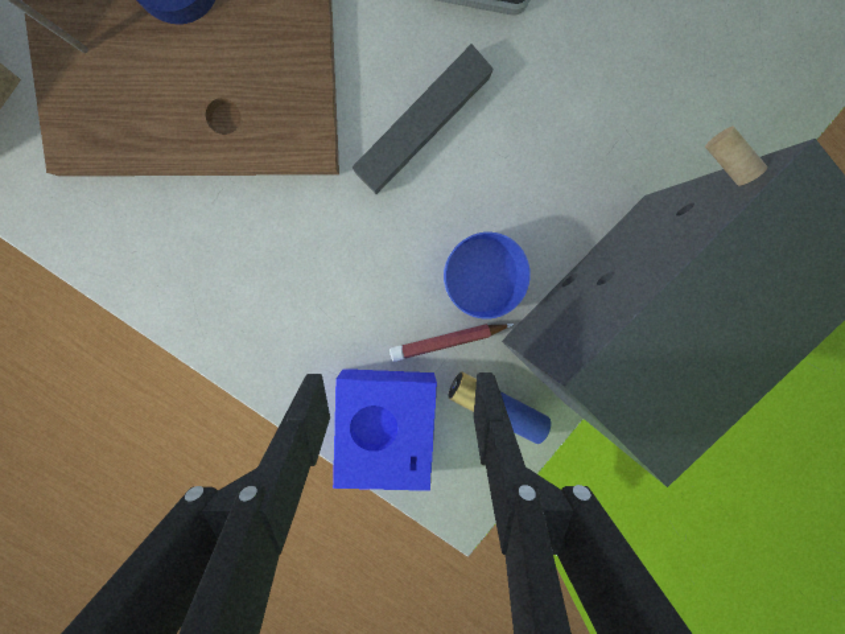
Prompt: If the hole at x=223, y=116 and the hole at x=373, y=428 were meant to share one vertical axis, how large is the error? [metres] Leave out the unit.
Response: 0.22

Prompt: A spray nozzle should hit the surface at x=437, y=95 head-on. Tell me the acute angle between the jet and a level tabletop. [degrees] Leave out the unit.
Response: 90

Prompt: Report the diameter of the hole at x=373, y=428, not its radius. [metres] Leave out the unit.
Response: 0.03

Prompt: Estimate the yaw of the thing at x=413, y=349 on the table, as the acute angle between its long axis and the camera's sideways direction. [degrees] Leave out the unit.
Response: 14

